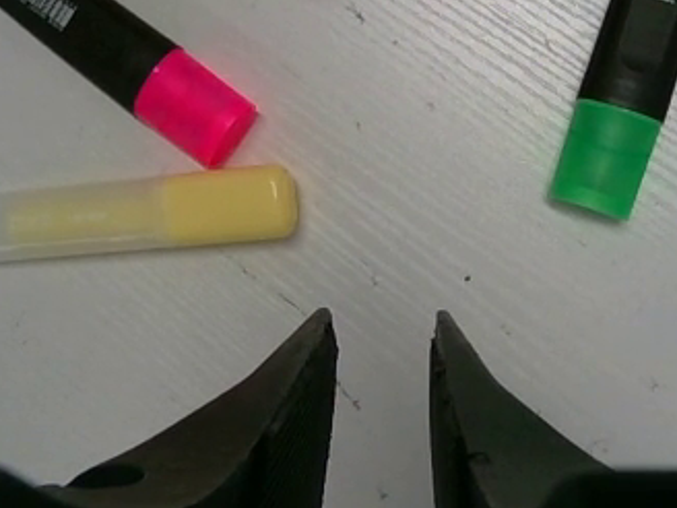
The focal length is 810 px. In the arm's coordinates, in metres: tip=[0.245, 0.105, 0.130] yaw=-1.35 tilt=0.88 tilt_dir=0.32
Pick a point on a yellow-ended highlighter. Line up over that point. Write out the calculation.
Yellow-ended highlighter: pixel (234, 205)
Spot straight below the gripper: (439, 284)
Error right in the image ≈ -0.064 m
Error up in the image ≈ 0.026 m
Image right, in the arm's axes = (cos(yaw), sin(yaw)) = (cos(-1.35), sin(-1.35)) = (0.219, -0.976)
Image up, in the arm's axes = (-sin(yaw), cos(yaw)) = (0.976, 0.219)
Move = error right × image right + error up × image up = -0.064 × (0.219, -0.976) + 0.026 × (0.976, 0.219) = (0.011, 0.068) m
Target = tip + move = (0.245, 0.105) + (0.011, 0.068) = (0.256, 0.173) m
Length of the move = √(0.011² + 0.068²) = 0.069 m
Already lined up (within 0.02 m)? 0.069 ≥ 0.02, so no
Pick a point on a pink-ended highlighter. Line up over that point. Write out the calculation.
Pink-ended highlighter: pixel (95, 36)
Spot straight below the gripper: (439, 284)
Error right in the image ≈ -0.112 m
Error up in the image ≈ 0.081 m
Image right, in the arm's axes = (cos(yaw), sin(yaw)) = (cos(-1.35), sin(-1.35)) = (0.219, -0.976)
Image up, in the arm's axes = (-sin(yaw), cos(yaw)) = (0.976, 0.219)
Move = error right × image right + error up × image up = -0.112 × (0.219, -0.976) + 0.081 × (0.976, 0.219) = (0.055, 0.127) m
Target = tip + move = (0.245, 0.105) + (0.055, 0.127) = (0.300, 0.232) m
Length of the move = √(0.055² + 0.127²) = 0.138 m
Already lined up (within 0.02 m)? 0.138 ≥ 0.02, so no
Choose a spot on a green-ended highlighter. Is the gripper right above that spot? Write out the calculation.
Green-ended highlighter: pixel (628, 87)
Spot straight below the gripper: (439, 284)
Error right in the image ≈ 0.058 m
Error up in the image ≈ 0.062 m
Image right, in the arm's axes = (cos(yaw), sin(yaw)) = (cos(-1.35), sin(-1.35)) = (0.219, -0.976)
Image up, in the arm's axes = (-sin(yaw), cos(yaw)) = (0.976, 0.219)
Move = error right × image right + error up × image up = 0.058 × (0.219, -0.976) + 0.062 × (0.976, 0.219) = (0.073, -0.043) m
Target = tip + move = (0.245, 0.105) + (0.073, -0.043) = (0.318, 0.062) m
Length of the move = √(0.073² + (-0.043)²) = 0.085 m
Lined up (within 0.02 m)? 0.085 ≥ 0.02, so no
